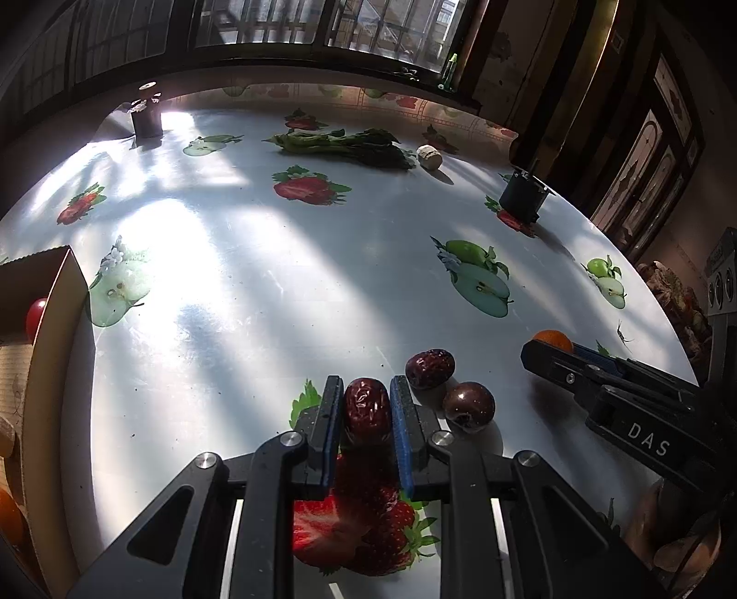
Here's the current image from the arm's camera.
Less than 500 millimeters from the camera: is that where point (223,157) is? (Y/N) Y
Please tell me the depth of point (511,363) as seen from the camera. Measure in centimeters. 16.8 centimeters
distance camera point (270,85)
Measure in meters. 0.380 meters
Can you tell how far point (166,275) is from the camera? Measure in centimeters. 14.7 centimeters
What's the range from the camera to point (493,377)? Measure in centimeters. 15.7 centimeters
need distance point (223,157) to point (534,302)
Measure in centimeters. 36.2 centimeters
